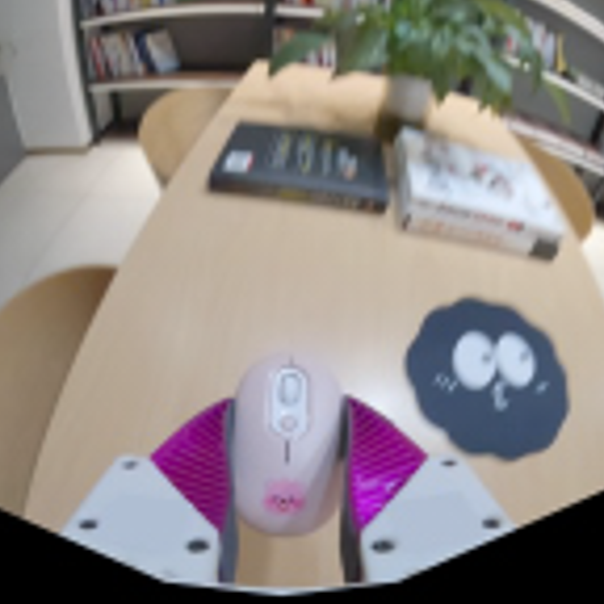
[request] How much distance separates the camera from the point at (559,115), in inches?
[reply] 67.4 inches
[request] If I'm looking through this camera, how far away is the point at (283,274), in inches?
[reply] 16.1 inches
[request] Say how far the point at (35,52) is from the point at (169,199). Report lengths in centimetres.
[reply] 200.0 centimetres
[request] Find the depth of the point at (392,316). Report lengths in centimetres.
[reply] 39.0 centimetres
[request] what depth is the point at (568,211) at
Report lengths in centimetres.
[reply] 71.5 centimetres
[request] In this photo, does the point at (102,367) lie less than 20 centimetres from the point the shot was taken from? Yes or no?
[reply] no
